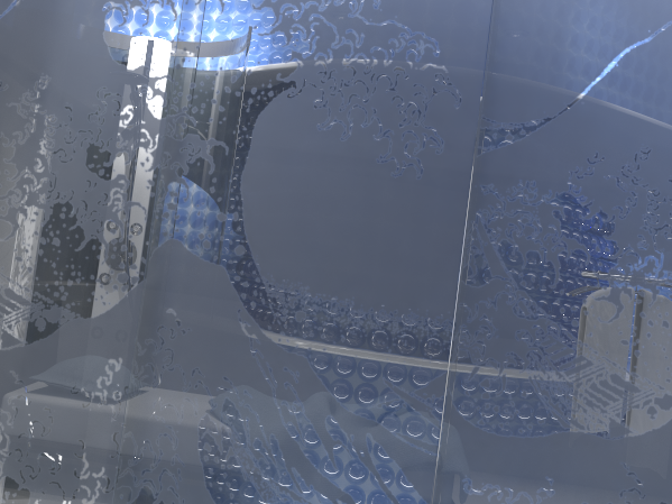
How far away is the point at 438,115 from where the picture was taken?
3442mm

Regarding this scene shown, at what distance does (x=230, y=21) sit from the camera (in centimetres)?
344

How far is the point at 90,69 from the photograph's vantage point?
11.3 feet

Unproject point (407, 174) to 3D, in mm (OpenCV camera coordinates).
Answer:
(245, -266, 3438)

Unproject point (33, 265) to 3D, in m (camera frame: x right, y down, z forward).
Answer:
(-1.07, 0.05, 3.43)

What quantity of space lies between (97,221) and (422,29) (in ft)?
4.32

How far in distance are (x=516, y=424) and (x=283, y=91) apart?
54.0 inches

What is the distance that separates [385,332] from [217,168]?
2.64 ft

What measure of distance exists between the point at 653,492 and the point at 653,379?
0.36 metres

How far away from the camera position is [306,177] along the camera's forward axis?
3.43m

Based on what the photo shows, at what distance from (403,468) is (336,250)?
0.76 m

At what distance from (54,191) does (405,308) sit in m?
1.29

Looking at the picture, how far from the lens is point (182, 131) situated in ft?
11.2

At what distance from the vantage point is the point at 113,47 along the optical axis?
345 centimetres

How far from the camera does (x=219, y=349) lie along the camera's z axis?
3415mm

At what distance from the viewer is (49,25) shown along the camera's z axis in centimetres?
345

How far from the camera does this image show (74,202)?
344 cm

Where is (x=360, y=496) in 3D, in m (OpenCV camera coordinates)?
(0.08, 0.82, 3.41)
